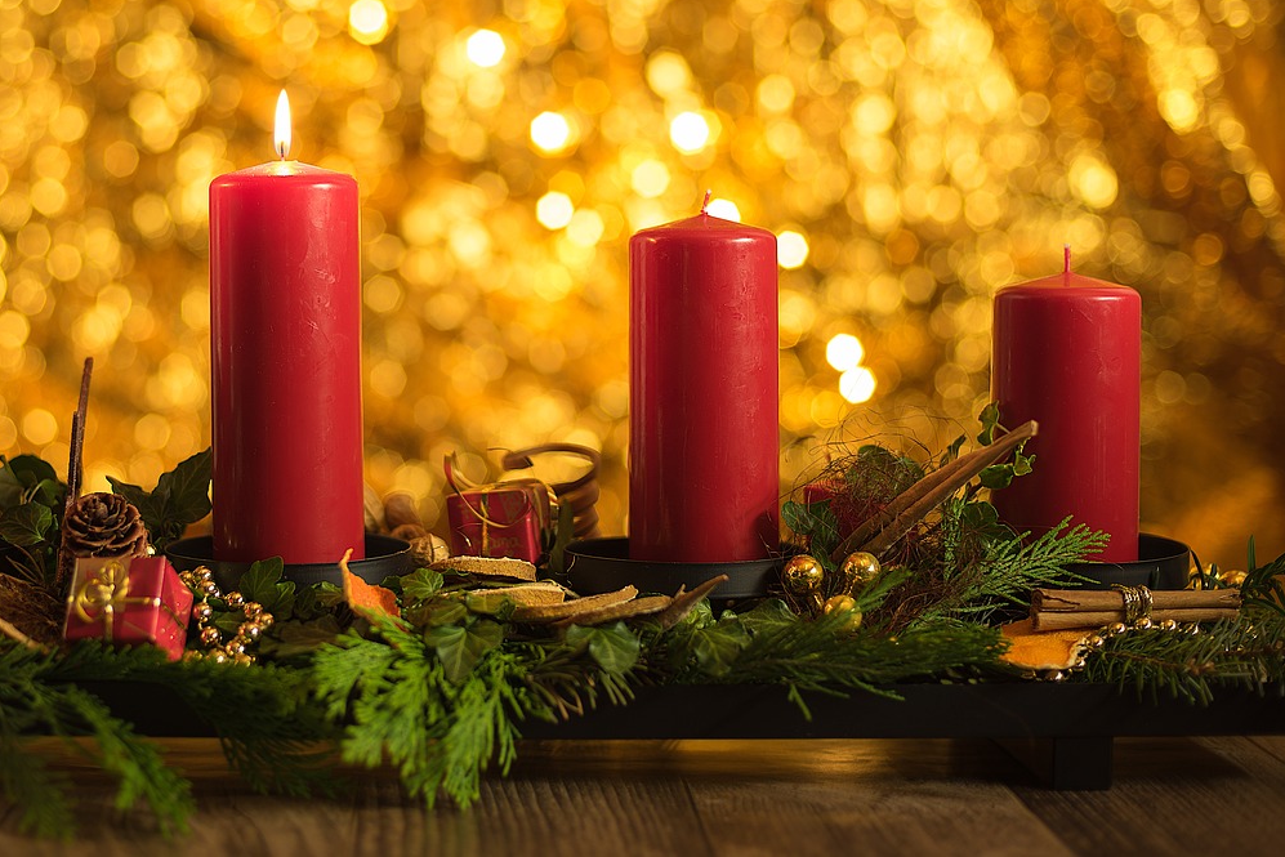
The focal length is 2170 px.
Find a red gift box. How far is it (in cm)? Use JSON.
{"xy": [130, 603], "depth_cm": 89.7}
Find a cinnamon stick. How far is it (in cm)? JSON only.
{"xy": [1112, 607], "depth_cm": 94.2}
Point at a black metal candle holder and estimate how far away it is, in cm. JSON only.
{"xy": [302, 574], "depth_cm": 94.4}
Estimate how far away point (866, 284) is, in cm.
141.5
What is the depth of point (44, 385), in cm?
141.0
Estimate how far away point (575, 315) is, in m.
1.412
